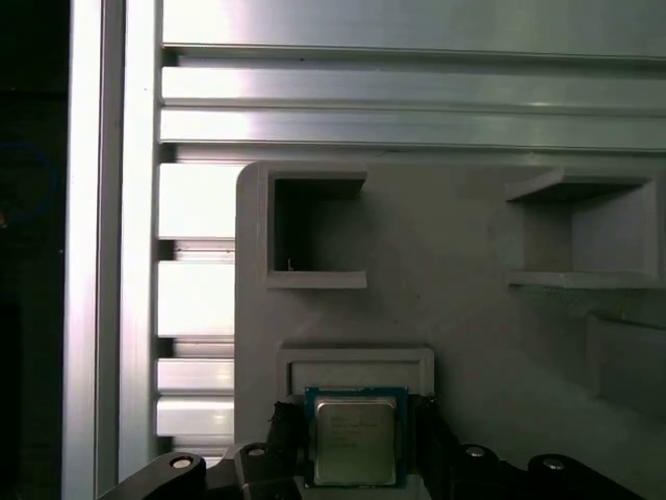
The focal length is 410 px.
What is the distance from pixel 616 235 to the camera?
14.0cm

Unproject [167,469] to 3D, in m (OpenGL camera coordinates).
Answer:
(-0.038, -0.049, -0.093)

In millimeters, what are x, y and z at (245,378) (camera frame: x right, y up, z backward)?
(-35, -48, -161)

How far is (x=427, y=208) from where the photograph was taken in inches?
6.46

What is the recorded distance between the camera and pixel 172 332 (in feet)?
0.550

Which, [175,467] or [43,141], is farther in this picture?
[43,141]

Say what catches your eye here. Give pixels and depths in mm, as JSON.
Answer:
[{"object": "gray fixture block", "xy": [468, 230], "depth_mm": 164}]

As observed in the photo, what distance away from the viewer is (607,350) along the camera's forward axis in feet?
0.515

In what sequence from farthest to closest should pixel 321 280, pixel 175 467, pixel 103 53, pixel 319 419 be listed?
pixel 103 53
pixel 319 419
pixel 321 280
pixel 175 467

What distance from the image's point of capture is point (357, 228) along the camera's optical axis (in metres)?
0.163

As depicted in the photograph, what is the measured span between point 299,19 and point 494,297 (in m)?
0.140

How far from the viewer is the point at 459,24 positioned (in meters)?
0.173

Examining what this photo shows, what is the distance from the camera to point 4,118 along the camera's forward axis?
100.1 centimetres

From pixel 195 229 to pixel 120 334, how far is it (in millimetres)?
53

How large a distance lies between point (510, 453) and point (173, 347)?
14.4 cm

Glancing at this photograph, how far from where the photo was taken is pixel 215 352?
170mm

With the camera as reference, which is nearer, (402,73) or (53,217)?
(402,73)

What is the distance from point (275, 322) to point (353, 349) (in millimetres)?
32
